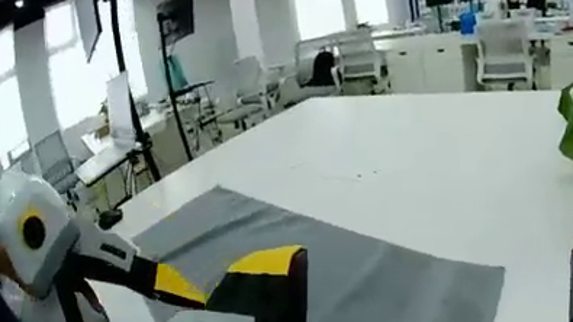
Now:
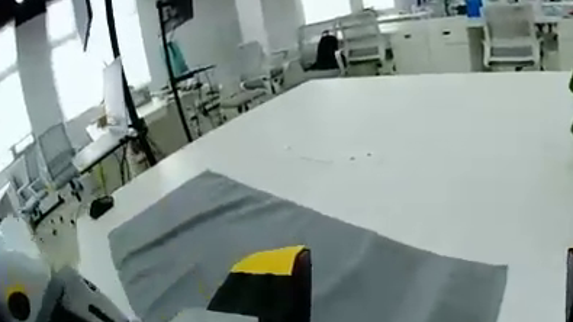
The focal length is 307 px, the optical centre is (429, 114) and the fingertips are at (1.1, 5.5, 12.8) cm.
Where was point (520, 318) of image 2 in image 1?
[517, 314]
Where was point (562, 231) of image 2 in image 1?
[550, 236]
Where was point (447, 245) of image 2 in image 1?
[449, 250]
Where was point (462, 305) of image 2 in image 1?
[465, 301]
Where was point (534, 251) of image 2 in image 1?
[527, 254]
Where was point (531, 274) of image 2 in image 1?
[527, 274]
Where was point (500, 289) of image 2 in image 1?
[498, 288]
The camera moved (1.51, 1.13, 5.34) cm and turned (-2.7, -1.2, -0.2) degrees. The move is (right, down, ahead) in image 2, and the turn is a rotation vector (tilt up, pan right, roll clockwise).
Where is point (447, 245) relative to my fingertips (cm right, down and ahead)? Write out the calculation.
Same point in image 1: (449, 250)
Lens distortion: too large to triangulate
Estimated depth ≈ 34.4 cm
Right of the camera ≈ 2.2 cm
Down from the camera ≈ 15.8 cm
From the fingertips = (right, down, depth) − fingertips = (2.2, 15.8, 34.4) − (1.1, 5.5, 12.8) = (1.1, 10.3, 21.6) cm
Between the fingers? no
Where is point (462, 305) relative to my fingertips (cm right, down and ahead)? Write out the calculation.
Same point in image 1: (465, 301)
Lens distortion: too large to triangulate
Estimated depth ≈ 26.0 cm
Right of the camera ≈ 3.2 cm
Down from the camera ≈ 18.9 cm
From the fingertips = (right, down, depth) − fingertips = (3.2, 18.9, 26.0) − (1.1, 5.5, 12.8) = (2.1, 13.4, 13.2) cm
Between the fingers? no
